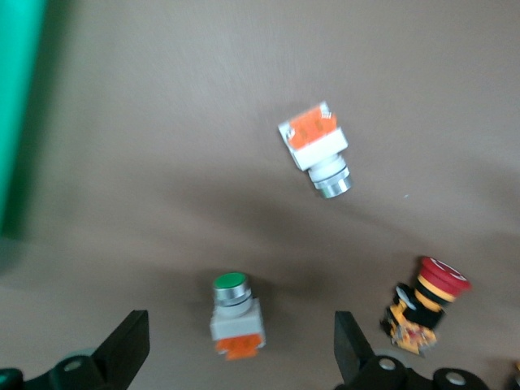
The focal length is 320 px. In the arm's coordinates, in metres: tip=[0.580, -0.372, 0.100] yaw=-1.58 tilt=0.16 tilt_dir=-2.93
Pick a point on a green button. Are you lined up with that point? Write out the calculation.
Green button: at (231, 279)
Going straight down, the gripper lands at: (245, 246)
Error right in the image ≈ -0.012 m
Error up in the image ≈ -0.023 m
Image right, in the arm's axes = (cos(yaw), sin(yaw)) = (cos(-1.58), sin(-1.58)) = (-0.009, -1.000)
Image up, in the arm's axes = (-sin(yaw), cos(yaw)) = (1.000, -0.009)
Move = error right × image right + error up × image up = -0.012 × (-0.009, -1.000) + (-0.023) × (1.000, -0.009) = (-0.023, 0.012) m
Goal = tip + move = (0.580, -0.372) + (-0.023, 0.012) = (0.557, -0.360) m
Distance to move = √((-0.023)² + 0.012²) = 0.026 m
Lined up (within 0.02 m)? 0.026 ≥ 0.02, so no
